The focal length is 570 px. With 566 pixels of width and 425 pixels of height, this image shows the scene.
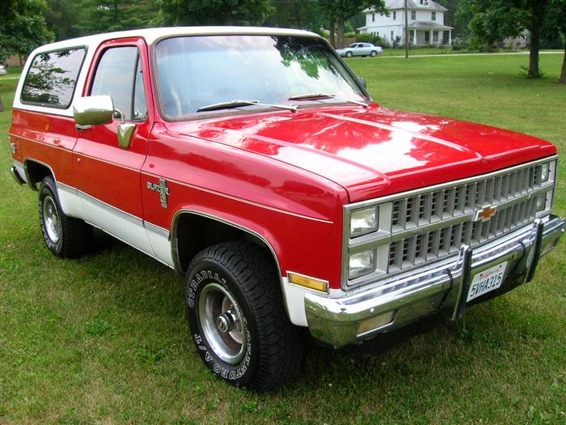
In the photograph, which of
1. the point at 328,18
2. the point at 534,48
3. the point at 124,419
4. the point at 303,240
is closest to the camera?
the point at 303,240

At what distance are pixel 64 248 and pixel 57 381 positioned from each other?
2.08m

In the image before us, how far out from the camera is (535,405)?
10.0ft

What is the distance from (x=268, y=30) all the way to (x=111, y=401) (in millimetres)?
2860

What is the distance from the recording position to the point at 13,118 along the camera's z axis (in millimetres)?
5734

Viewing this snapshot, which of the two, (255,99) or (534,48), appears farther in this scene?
(534,48)

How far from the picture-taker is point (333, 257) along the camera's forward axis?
2.54 m

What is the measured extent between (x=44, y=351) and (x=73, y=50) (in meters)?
2.54

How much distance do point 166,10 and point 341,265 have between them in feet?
141

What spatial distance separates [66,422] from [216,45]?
8.40 feet

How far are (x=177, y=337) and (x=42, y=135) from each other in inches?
93.4

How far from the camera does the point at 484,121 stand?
13148 mm

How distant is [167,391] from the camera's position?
3.32 metres

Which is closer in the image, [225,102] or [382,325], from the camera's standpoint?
[382,325]

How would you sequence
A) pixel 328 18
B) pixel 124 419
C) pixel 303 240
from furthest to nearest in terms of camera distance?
pixel 328 18 → pixel 124 419 → pixel 303 240

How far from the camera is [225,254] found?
3125mm

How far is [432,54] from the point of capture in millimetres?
50000

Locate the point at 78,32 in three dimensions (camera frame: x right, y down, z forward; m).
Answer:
(-19.95, -17.54, 55.56)

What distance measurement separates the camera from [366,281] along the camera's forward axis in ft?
8.75

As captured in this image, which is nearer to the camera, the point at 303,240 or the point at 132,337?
the point at 303,240

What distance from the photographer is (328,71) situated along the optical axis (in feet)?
14.7

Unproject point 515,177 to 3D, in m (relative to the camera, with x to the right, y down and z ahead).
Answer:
(1.32, -0.20, 3.23)

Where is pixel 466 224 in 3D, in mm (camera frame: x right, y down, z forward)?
(966, 64, 2998)
